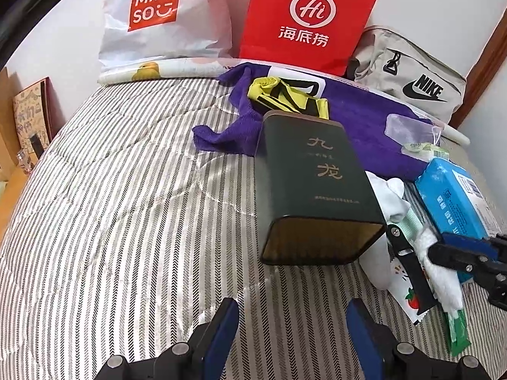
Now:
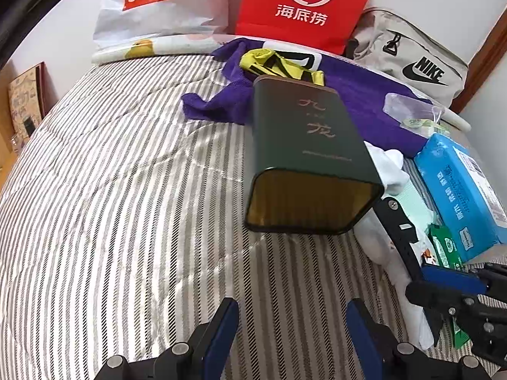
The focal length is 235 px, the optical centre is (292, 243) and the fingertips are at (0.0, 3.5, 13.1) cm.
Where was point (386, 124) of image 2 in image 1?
[388, 151]
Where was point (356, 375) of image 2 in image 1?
out of view
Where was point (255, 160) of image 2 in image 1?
[271, 205]
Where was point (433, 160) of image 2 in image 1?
[433, 184]
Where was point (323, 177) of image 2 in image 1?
[332, 220]
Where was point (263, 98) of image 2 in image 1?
[274, 137]
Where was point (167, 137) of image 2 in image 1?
[180, 169]
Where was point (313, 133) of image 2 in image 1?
[323, 175]
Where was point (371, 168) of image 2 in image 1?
[376, 209]
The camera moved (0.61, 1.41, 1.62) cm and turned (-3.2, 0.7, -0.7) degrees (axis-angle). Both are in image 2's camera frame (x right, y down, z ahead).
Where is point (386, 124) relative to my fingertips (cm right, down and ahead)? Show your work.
In image 1: (388, 151)
Lens distortion: too large to triangulate
Estimated depth ≈ 22.4 cm
Right of the camera ≈ 10.5 cm
Down from the camera ≈ -13.3 cm
From the fingertips = (right, down, depth) - fingertips = (10.5, -13.3, 22.4) - (0.0, 3.5, 13.1) = (10.5, -16.8, 9.3) cm
Between the fingers? no
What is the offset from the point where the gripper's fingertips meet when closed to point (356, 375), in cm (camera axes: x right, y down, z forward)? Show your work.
In image 1: out of view, so can't triangulate
Estimated depth ≈ 13.6 cm
Right of the camera ≈ 4.3 cm
Down from the camera ≈ 8.9 cm
From the fingertips = (right, down, depth) - fingertips = (4.3, 8.9, 13.6) - (0.0, 3.5, 13.1) = (4.3, 5.4, 0.5) cm
Between the fingers? no
